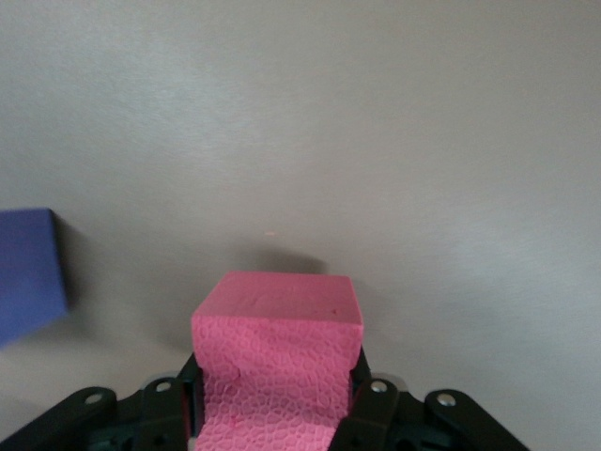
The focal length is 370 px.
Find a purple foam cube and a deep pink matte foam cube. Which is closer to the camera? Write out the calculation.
Purple foam cube: pixel (28, 272), depth ~ 17.7 cm
Deep pink matte foam cube: pixel (278, 363), depth ~ 12.3 cm
Depths: 12.3 < 17.7
Closer: deep pink matte foam cube
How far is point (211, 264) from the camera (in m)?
0.199
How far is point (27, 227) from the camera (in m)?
0.179
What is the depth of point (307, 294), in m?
0.145
